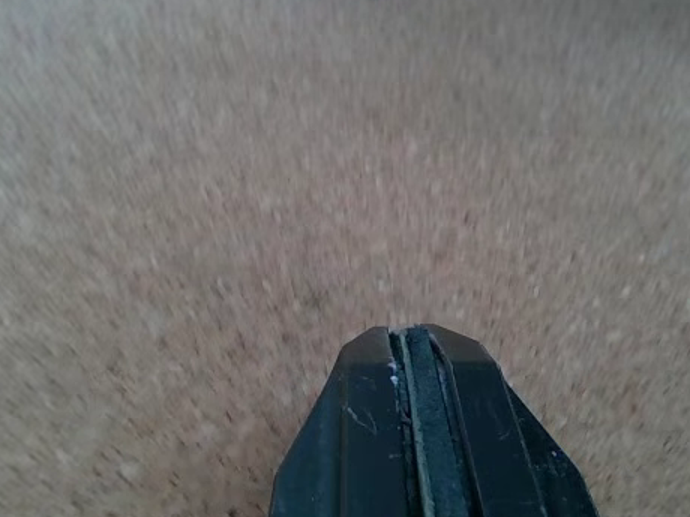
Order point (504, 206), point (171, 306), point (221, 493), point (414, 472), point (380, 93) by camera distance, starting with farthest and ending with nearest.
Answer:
1. point (380, 93)
2. point (504, 206)
3. point (171, 306)
4. point (221, 493)
5. point (414, 472)

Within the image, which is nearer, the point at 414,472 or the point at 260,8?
the point at 414,472

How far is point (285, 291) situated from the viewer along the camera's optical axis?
13.4cm

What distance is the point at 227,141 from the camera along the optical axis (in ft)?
0.52

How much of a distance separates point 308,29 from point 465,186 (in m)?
0.07

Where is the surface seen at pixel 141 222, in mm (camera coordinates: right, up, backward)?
(-48, 8, -142)

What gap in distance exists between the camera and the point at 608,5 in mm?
211

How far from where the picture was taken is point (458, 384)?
2.81 inches

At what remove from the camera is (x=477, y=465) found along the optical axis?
0.06 meters

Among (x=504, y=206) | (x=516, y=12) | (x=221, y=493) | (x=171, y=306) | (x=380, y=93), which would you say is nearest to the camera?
(x=221, y=493)

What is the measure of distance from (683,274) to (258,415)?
0.11 m

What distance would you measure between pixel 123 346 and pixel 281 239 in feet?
0.14

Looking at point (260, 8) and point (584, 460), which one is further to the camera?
point (260, 8)

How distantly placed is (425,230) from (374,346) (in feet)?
0.23

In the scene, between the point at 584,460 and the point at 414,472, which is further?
the point at 584,460

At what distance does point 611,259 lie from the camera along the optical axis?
0.15 m

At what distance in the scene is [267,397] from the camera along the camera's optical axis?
0.389 feet

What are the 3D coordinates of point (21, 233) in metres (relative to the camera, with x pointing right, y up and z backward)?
(-0.075, 0.006, -0.137)

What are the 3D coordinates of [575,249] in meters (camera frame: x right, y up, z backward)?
(0.058, 0.002, -0.148)

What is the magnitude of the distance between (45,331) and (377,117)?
0.332ft

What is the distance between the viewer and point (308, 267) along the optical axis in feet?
0.45

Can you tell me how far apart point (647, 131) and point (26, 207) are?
170 millimetres

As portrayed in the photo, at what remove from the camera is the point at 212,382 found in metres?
0.12
